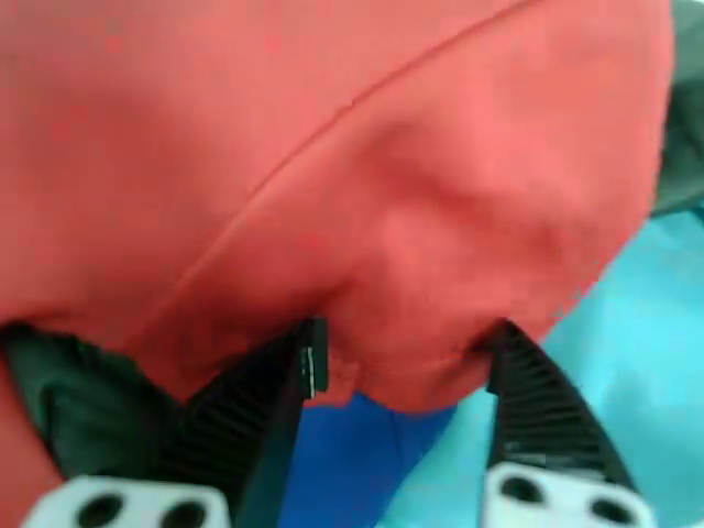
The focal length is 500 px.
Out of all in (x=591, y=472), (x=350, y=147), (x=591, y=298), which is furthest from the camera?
(x=591, y=298)

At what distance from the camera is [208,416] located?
9.4 centimetres

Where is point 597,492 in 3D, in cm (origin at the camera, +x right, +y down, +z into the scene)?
(3.7, 3.4, 7.2)

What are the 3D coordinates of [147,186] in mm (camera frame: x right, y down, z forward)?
(-42, -15, 109)

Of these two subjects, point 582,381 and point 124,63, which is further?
point 582,381

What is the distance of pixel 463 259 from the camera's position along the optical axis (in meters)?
0.127

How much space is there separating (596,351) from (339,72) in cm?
11.4

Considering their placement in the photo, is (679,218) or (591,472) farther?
(679,218)

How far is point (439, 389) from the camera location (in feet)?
0.467

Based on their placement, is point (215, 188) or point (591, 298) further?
point (591, 298)

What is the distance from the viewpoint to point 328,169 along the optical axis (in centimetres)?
11.1

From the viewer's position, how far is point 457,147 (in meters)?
0.110

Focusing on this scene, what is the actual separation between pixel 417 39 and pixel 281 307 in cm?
7.1

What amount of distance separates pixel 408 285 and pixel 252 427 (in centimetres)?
5.4

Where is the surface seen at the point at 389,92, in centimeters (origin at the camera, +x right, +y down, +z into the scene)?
(1.0, -3.4, 10.5)

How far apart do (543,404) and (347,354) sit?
0.060m

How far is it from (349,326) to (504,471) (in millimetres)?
67

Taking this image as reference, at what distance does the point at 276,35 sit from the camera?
0.101 metres

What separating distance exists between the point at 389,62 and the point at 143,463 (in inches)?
3.49

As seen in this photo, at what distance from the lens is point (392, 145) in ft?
0.362

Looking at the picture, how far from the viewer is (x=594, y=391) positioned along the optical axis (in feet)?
0.516

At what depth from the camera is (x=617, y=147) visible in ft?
0.395

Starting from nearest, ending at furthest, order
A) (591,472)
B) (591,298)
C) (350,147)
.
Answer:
(591,472)
(350,147)
(591,298)
